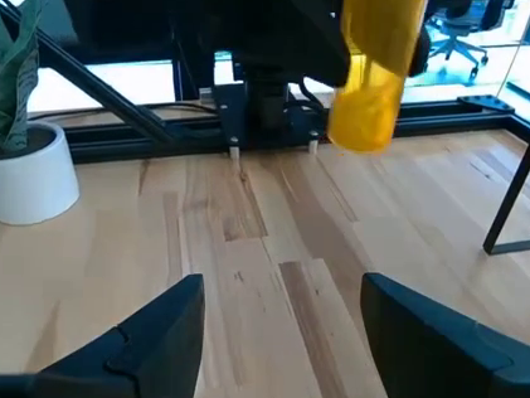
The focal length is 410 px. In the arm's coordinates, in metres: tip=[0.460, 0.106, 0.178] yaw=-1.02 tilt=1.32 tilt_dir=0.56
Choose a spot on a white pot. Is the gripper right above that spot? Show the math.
White pot: pixel (25, 183)
Going straight down, the gripper lands: below the picture
Gap right in the picture ≈ -0.239 m
Gap up in the picture ≈ 0.271 m
Picture right, in the arm's axes = (cos(yaw), sin(yaw)) = (cos(-1.02), sin(-1.02)) = (0.523, -0.852)
Picture up, in the arm's axes = (-sin(yaw), cos(yaw)) = (0.852, 0.523)
Move = gap right · picture right + gap up · picture up = -0.239 · (0.523, -0.852) + 0.271 · (0.852, 0.523) = (0.106, 0.345) m
Goal = tip + move = (0.460, 0.106) + (0.106, 0.345) = (0.566, 0.451) m
Length of the move = √(0.106² + 0.345²) = 0.361 m
Lined up (within 0.02 m)? 0.361 ≥ 0.02, so no
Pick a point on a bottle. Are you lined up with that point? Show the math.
Bottle: pixel (382, 17)
Going straight down, the gripper lands: below the picture
Gap right in the picture ≈ 0.034 m
Gap up in the picture ≈ 0.073 m
Picture right, in the arm's axes = (cos(yaw), sin(yaw)) = (cos(-1.02), sin(-1.02)) = (0.523, -0.852)
Picture up, in the arm's axes = (-sin(yaw), cos(yaw)) = (0.852, 0.523)
Move = gap right · picture right + gap up · picture up = 0.034 · (0.523, -0.852) + 0.073 · (0.852, 0.523) = (0.080, 0.009) m
Goal = tip + move = (0.460, 0.106) + (0.080, 0.009) = (0.540, 0.115) m
Length of the move = √(0.080² + 0.009²) = 0.081 m
Lined up (within 0.02 m)? 0.081 ≥ 0.02, so no
